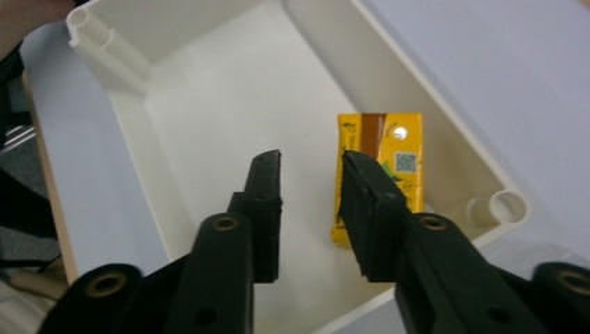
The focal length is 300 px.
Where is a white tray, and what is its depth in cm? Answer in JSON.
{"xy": [209, 125], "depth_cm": 28.0}
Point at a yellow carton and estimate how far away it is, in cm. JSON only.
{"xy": [412, 142], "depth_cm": 13.8}
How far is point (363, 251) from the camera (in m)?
0.08
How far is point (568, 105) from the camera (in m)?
0.24
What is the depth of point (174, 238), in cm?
23.5
